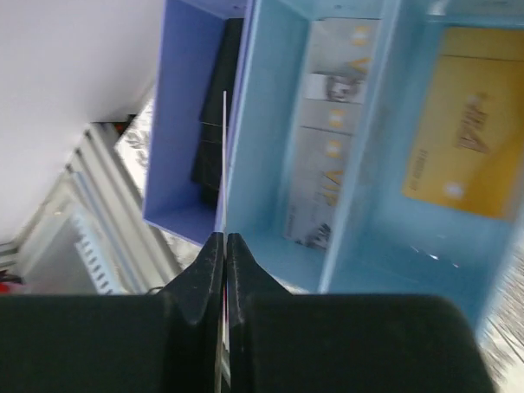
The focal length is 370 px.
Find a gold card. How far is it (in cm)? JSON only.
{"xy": [485, 100], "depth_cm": 20.7}
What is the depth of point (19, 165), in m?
0.414
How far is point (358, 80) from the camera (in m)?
0.237
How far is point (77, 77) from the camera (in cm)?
34.7
